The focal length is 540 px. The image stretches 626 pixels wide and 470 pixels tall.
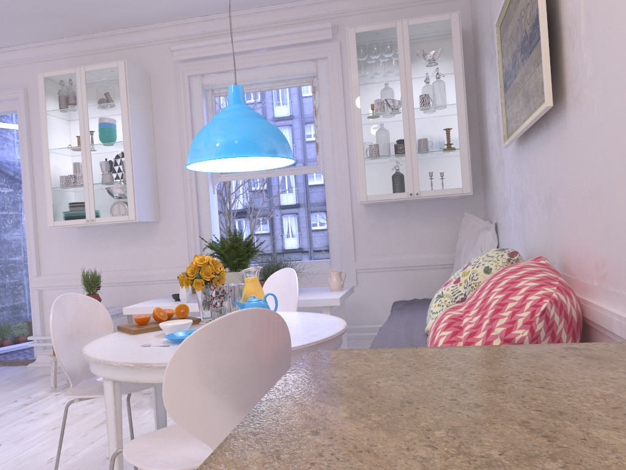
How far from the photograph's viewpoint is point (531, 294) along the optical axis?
5.25ft

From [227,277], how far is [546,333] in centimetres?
280

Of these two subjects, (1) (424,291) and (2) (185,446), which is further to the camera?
(1) (424,291)

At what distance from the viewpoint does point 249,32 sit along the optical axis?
458cm

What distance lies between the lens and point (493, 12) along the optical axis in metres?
3.18

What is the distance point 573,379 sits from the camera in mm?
640

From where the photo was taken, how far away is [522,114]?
219cm

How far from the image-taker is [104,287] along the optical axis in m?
4.88

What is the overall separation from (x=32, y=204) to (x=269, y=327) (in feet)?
13.9

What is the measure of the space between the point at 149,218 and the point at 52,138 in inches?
40.7

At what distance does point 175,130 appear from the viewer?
186 inches

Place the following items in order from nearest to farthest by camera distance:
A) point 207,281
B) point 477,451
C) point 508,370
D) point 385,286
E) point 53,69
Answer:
point 477,451
point 508,370
point 207,281
point 385,286
point 53,69

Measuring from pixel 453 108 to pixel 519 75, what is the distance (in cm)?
170

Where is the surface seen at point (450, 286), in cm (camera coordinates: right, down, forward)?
(62, 23, 244)

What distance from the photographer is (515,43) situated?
7.38 feet

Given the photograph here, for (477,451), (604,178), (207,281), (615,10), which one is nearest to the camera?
(477,451)

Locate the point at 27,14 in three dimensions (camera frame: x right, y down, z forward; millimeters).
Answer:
(-2276, -1750, 4317)

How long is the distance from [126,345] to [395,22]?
9.73 feet

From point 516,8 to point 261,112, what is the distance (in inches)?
112

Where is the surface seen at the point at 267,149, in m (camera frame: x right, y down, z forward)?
(-0.22, -0.40, 2.57)

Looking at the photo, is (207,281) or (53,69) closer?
(207,281)

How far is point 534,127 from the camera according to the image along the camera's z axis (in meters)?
2.29

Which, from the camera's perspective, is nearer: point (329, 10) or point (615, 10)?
point (615, 10)
